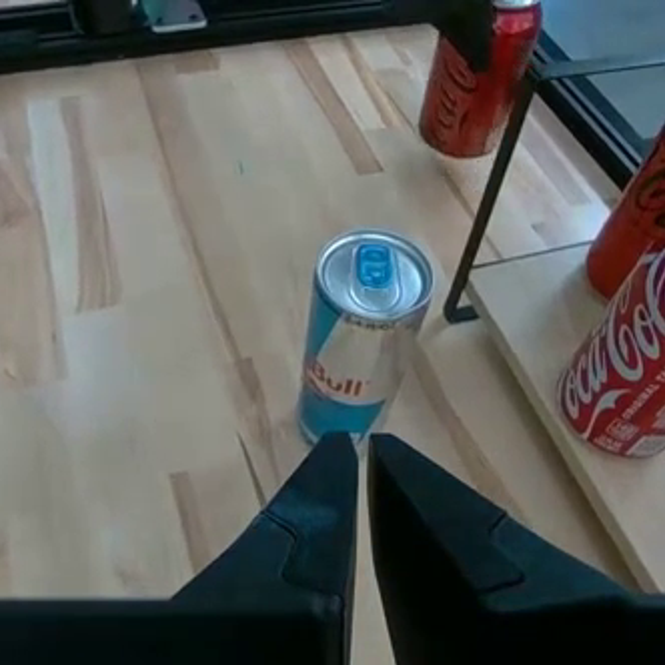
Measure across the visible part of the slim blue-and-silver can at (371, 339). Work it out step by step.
Actual span ~ 4.7 cm
Endpoints: (308, 332), (409, 344)
Apparent span = sqrt((409 - 308)**2 + (344 - 332)**2) = 102 px
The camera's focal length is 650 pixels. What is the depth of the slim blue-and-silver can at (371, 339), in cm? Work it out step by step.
Distance from the camera = focal length * actual span / apparent span = 650 * 4.7 / 102 = 30.0 cm
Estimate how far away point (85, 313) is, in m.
0.42
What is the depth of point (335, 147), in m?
0.54
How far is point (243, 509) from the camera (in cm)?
35.6
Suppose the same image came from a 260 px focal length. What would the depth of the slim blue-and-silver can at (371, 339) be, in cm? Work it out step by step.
Distance from the camera = focal length * actual span / apparent span = 260 * 4.7 / 102 = 12.0 cm
